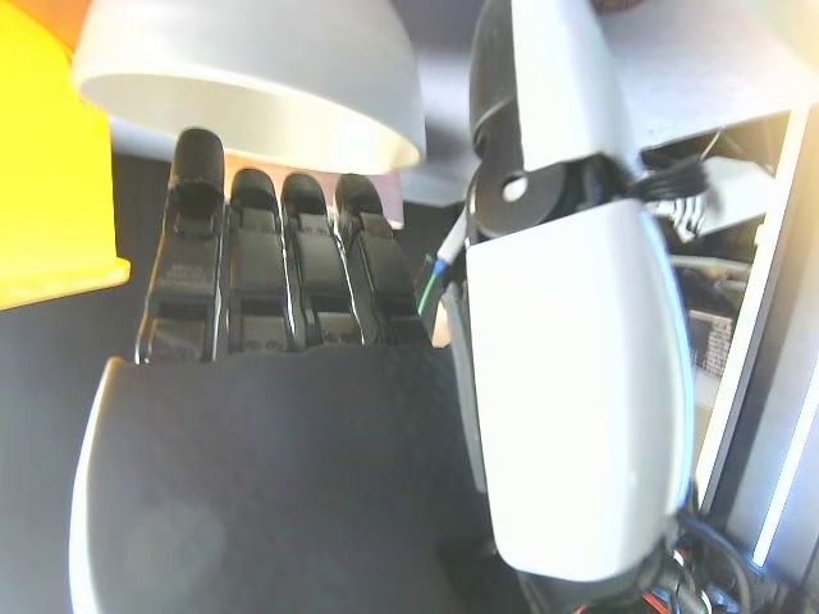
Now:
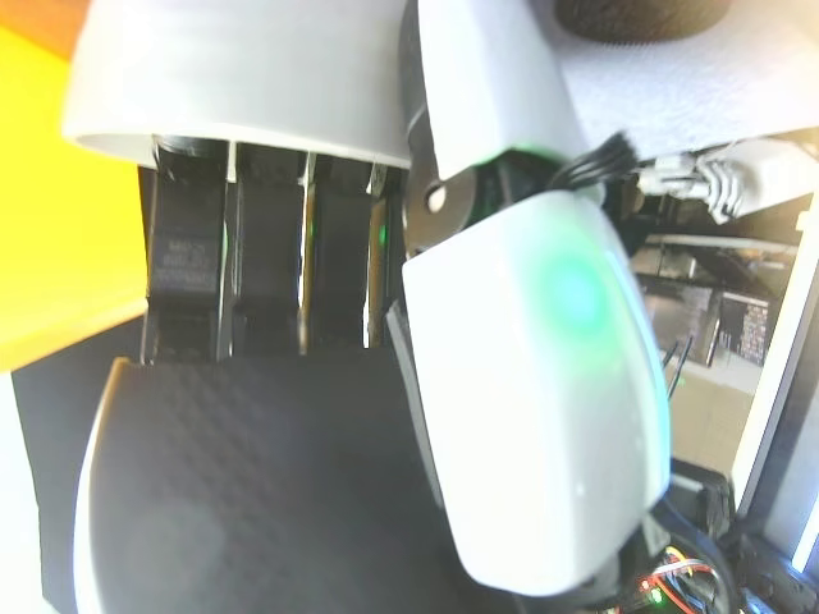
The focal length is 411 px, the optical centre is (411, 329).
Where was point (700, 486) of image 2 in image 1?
hidden
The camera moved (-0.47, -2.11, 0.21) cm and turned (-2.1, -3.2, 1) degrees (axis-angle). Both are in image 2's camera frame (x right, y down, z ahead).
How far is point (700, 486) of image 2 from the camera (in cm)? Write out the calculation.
In image 1: hidden, so can't triangulate
Depth ≈ 51.9 cm
